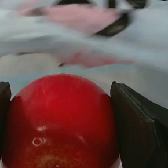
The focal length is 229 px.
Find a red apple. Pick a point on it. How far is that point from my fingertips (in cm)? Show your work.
Where the fingertips would meet: pixel (56, 84), depth: about 14.9 cm
Red apple: pixel (59, 140), depth: about 10.0 cm
Ahead = object depth - fingertip depth = 10.0 - 14.9 = -4.9 cm
Right of the fingertips: about 0.2 cm
Down from the fingertips: about 1.8 cm
Total distance = sqrt(ahead^2 + right^2 + down^2) = sqrt((-4.9)^2 + 0.2^2 + 1.8^2) = 5.2 cm
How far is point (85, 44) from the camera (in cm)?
19.8
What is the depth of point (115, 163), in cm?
11.1
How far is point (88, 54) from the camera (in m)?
0.201
